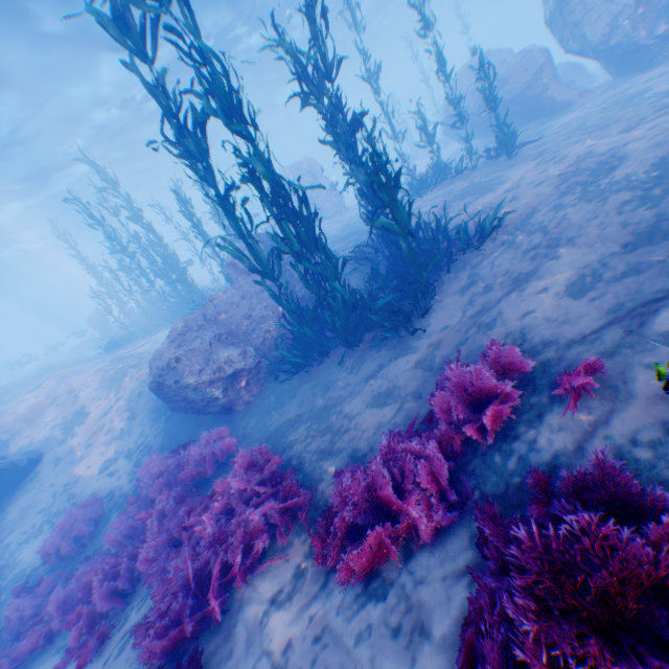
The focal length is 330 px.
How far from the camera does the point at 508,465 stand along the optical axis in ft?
9.62

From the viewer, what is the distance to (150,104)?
78.0ft

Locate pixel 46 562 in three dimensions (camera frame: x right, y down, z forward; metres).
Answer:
(-6.76, 5.36, 7.86)

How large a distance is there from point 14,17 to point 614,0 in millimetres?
21396

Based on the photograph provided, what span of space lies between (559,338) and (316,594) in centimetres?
366

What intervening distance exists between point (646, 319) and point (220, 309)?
9.38 meters

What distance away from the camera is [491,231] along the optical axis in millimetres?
6750

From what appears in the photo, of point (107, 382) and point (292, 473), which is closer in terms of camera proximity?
point (292, 473)

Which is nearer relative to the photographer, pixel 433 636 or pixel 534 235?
pixel 433 636

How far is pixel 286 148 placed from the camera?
69.4 metres

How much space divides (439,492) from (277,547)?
226cm

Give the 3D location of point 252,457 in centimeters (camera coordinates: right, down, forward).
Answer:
(-131, 197, 536)

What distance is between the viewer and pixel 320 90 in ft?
22.2

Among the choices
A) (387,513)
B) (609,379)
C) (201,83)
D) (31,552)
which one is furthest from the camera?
(31,552)

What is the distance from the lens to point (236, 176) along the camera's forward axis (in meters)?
67.2

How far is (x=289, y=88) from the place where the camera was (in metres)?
36.3

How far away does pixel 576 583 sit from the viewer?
1530 mm

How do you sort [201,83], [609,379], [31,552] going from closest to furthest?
[609,379] < [201,83] < [31,552]

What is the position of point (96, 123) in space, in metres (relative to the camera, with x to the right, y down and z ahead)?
(-15.96, -14.14, 22.45)

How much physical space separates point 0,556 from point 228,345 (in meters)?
7.99

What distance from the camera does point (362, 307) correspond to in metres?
7.19

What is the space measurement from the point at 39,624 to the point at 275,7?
3017 centimetres
